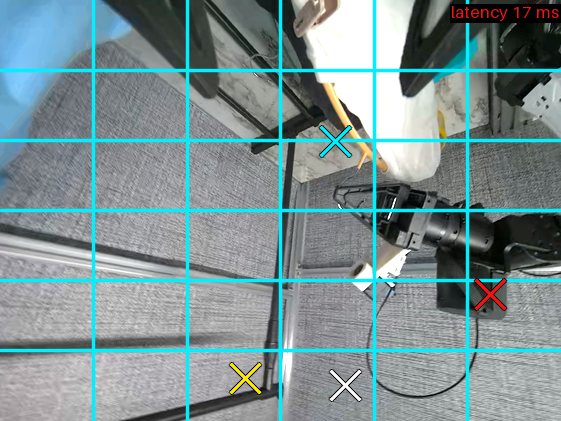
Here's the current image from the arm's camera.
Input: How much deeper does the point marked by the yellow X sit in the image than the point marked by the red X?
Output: 53.5cm.
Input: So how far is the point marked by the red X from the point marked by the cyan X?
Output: 66.8cm.
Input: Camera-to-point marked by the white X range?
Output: 73.2cm.
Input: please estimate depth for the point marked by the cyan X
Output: 82.4cm.
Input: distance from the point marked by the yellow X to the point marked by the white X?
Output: 32.6cm.
